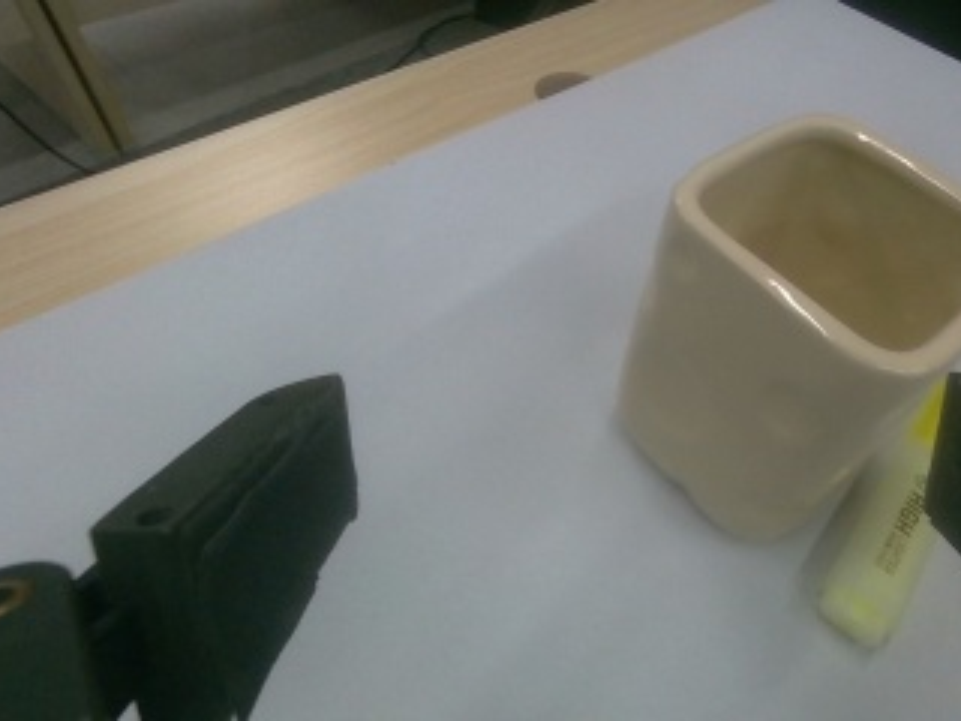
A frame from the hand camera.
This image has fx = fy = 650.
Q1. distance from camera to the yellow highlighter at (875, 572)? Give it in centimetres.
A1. Around 21.2 cm

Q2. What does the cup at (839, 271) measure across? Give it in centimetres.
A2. Around 7.8 cm

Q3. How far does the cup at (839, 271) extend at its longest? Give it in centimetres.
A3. Around 12.5 cm

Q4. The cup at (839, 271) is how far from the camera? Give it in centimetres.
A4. Around 22.8 cm

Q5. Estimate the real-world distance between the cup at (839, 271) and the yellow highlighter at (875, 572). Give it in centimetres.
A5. Around 10.2 cm

